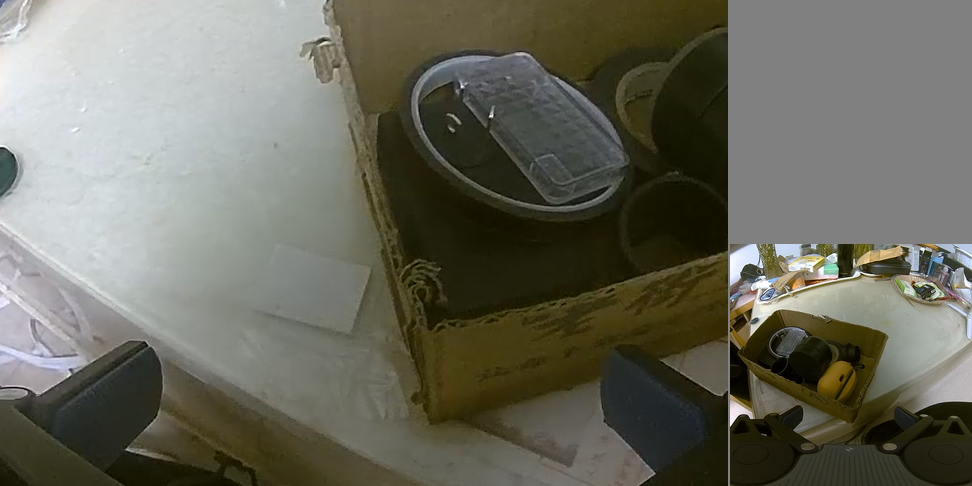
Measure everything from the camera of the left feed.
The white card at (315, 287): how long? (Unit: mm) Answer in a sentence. Taking its longest dimension, the white card at (315, 287) measures about 41 millimetres.
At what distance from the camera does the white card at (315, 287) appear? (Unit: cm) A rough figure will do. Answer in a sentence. The white card at (315, 287) appears at a camera distance of 25 centimetres.
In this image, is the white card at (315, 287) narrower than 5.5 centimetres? Yes.
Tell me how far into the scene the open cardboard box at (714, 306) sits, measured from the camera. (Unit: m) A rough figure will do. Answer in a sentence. In this image, the depth of the open cardboard box at (714, 306) is roughly 0.20 metres.
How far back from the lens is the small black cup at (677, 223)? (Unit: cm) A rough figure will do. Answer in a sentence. Relative to the camera, the small black cup at (677, 223) sits at a depth of 21 centimetres.
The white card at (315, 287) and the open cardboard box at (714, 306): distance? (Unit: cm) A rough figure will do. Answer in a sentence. The open cardboard box at (714, 306) lies at a distance from the white card at (315, 287) of about 14 centimetres.
